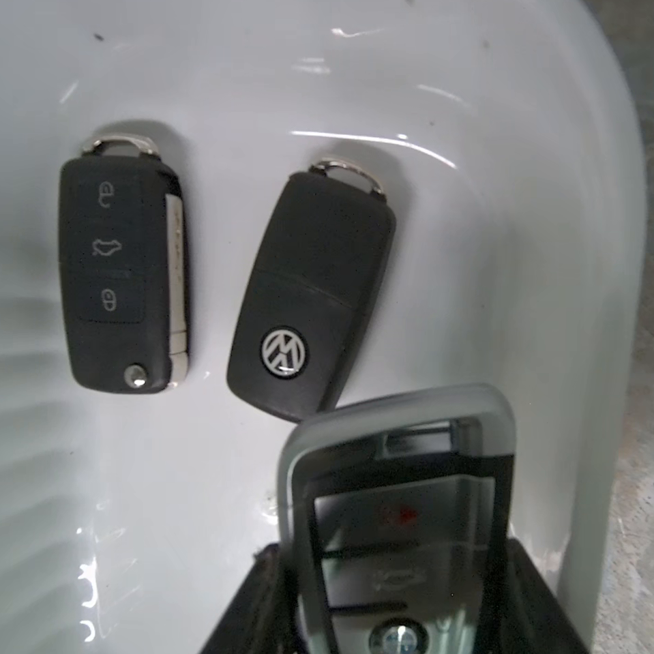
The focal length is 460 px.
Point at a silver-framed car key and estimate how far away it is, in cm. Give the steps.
Position in the image: (122, 198)
Edges: (117, 133), (128, 393)
Span in the image = sqrt((128 - 117)**2 + (393 - 133)**2) = 260 px
Physical span ~ 7.2 cm
Distance from the camera = focal length * physical span / span in the image = 460 * 7.2 / 260 = 12.7 cm
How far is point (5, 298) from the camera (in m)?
0.147
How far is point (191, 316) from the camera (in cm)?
14.2
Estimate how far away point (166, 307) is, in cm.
13.2
